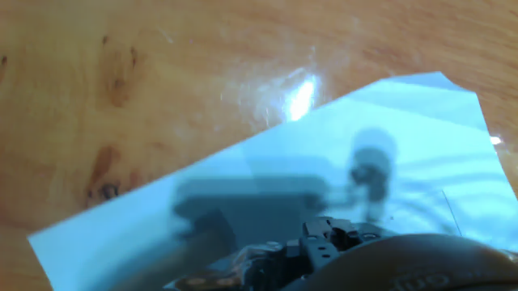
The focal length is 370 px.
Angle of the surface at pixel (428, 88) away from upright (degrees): 83
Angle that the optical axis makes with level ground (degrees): 88
